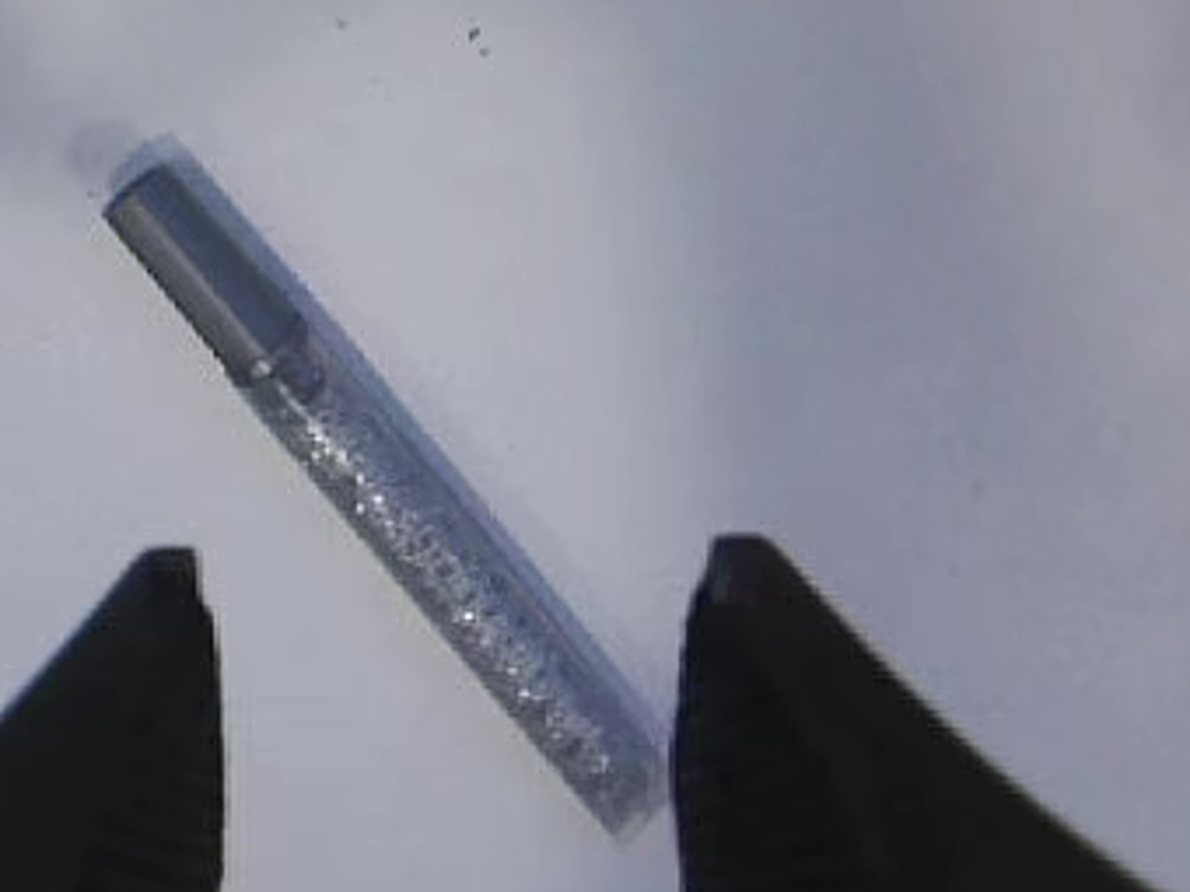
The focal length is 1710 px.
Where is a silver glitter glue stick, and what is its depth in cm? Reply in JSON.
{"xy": [386, 494], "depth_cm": 25.2}
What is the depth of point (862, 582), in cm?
27.2
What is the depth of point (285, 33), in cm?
24.4
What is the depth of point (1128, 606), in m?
0.276
